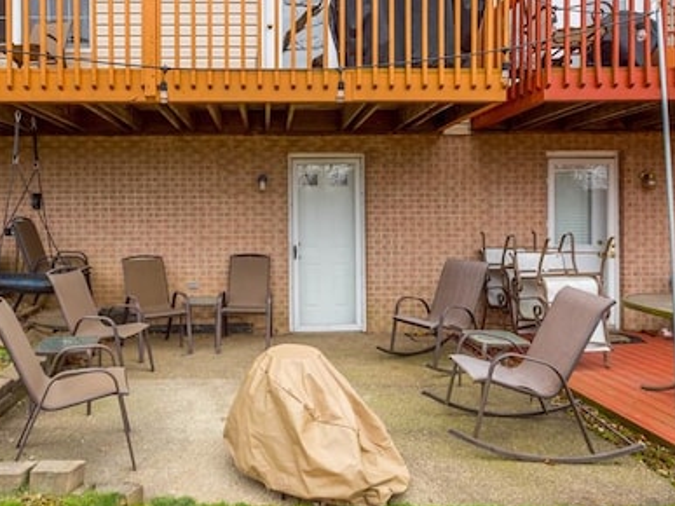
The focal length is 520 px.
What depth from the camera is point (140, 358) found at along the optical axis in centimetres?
505

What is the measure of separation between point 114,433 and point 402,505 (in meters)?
1.92

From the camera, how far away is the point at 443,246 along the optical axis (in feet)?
22.0

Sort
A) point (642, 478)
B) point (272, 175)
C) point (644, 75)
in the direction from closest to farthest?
1. point (642, 478)
2. point (644, 75)
3. point (272, 175)

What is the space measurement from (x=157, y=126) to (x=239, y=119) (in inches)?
40.0

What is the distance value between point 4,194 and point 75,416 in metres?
3.75

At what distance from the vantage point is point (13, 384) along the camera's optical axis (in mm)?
3784

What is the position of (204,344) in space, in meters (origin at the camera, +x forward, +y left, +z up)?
(5.80, 1.52, -1.03)

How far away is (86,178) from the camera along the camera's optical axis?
6054 millimetres

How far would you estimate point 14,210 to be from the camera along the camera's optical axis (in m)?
5.84

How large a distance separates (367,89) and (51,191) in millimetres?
4078

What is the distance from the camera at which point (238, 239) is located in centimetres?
638

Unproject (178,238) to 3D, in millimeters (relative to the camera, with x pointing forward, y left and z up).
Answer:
(6255, 1987, 190)

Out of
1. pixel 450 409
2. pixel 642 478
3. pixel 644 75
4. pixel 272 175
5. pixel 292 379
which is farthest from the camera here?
pixel 272 175

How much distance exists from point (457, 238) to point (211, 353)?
334cm

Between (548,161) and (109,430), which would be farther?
(548,161)

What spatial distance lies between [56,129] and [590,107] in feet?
19.8

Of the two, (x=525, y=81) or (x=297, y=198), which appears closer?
(x=525, y=81)

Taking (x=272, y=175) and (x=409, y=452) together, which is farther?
(x=272, y=175)

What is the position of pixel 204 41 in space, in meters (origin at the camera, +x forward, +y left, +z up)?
(6.11, 1.64, 2.61)

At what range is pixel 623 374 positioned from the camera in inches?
204

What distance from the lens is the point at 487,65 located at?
4.74 meters

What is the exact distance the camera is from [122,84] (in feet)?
14.3
